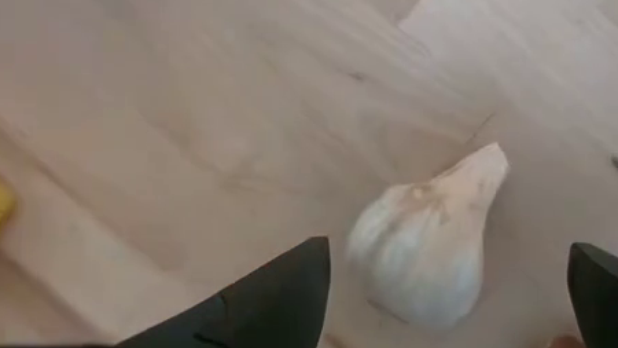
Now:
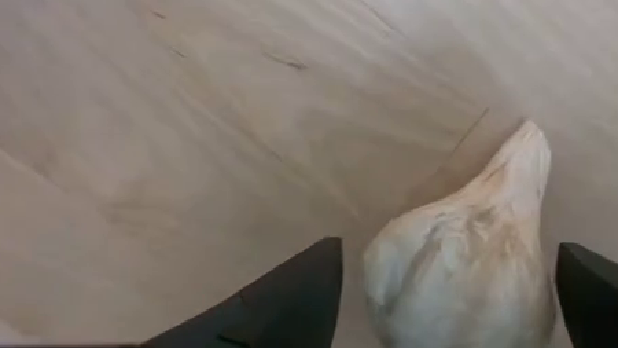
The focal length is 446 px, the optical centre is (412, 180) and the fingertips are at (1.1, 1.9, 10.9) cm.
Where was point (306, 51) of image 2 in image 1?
[365, 67]
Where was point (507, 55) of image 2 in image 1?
[511, 73]
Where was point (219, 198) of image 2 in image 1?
[299, 169]
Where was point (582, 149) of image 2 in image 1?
[566, 141]
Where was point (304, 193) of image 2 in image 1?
[359, 167]
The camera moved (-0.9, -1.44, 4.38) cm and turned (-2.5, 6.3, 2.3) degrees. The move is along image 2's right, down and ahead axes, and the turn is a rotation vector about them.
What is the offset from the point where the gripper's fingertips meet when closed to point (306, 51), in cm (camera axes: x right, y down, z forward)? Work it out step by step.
Match in image 1: (365, 67)
Lens distortion: small
With the camera's turn undone = (365, 67) rotated by (2.5, -6.3, -2.3) degrees = (309, 47)
Shift in y = 47 − 51 = -4 px, too small to triangulate
Depth ≈ 11.6 cm
Right of the camera = (x − centre x) × depth / focal length = (306 − 412) × 11.6 / 446 = -2.8 cm
Down from the camera = (y − centre y) × depth / focal length = (51 − 180) × 11.6 / 446 = -3.4 cm
Offset = (right, down, depth) − fingertips = (-2.8, -3.4, 11.6) − (1.1, 1.9, 10.9) = (-3.9, -5.3, 0.7) cm
Between the fingers? no
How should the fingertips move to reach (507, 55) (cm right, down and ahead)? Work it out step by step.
Match in image 1: (511, 73)
Lens distortion: small
With the camera's turn undone = (511, 73) rotated by (2.5, -6.3, -2.3) degrees = (457, 51)
Shift in x = 457 − 507 = -50 px
Pixels from centre = 457 − 412 = 45 px
Depth = (focal length × move right − pixels from centre × move ahead) / shift = (446 × (-0.9) − 45 × 4.38) / (-50) = (-401.4 − 197.1) / (-50) = -598.5 / (-50) = 12.0 cm
Right of the camera = (x − centre x) × depth / focal length = (507 − 412) × 12.0 / 446 = 2.6 cm
Down from the camera = (y − centre y) × depth / focal length = (55 − 180) × 12.0 / 446 = -3.4 cm
Offset = (right, down, depth) − fingertips = (2.6, -3.4, 12.0) − (1.1, 1.9, 10.9) = (1.5, -5.3, 1.1) cm
Between the fingers? no
